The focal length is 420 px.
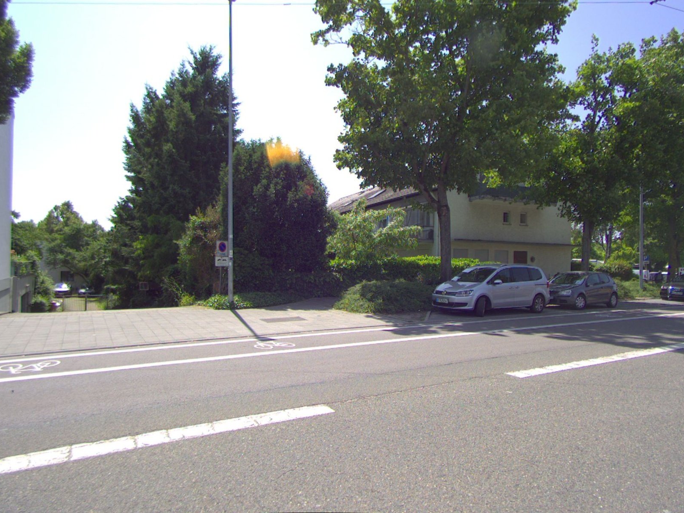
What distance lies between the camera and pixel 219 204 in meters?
16.8

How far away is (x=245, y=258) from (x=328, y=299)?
11.7 feet

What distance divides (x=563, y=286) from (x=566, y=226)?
61.7 feet

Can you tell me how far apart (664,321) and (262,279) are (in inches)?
508

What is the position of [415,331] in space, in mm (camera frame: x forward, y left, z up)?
(9681, -1662, -1643)

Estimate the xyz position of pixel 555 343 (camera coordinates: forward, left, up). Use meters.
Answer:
(8.15, -4.00, -1.57)

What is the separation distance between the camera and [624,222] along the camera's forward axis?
31224mm

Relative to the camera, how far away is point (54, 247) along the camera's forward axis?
5655cm

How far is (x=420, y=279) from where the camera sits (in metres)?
17.9

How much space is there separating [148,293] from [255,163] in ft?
87.5

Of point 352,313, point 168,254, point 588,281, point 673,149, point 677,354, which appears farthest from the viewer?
point 168,254

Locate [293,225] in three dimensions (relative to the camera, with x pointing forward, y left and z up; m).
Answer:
(16.83, 1.98, 1.20)

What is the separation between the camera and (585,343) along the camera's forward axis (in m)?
8.15

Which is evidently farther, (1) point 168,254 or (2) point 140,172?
(2) point 140,172

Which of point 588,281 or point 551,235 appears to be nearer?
point 588,281

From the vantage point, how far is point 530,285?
15.4 metres

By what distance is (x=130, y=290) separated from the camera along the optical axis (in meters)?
39.6

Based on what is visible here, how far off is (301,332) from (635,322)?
8947 mm

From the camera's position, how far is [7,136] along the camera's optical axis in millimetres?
21753

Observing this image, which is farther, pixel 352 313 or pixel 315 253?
pixel 315 253

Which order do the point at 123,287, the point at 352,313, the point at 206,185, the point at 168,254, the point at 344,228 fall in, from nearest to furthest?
the point at 352,313
the point at 344,228
the point at 168,254
the point at 206,185
the point at 123,287

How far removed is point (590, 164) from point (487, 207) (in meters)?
9.21

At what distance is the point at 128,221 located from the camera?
98.0ft
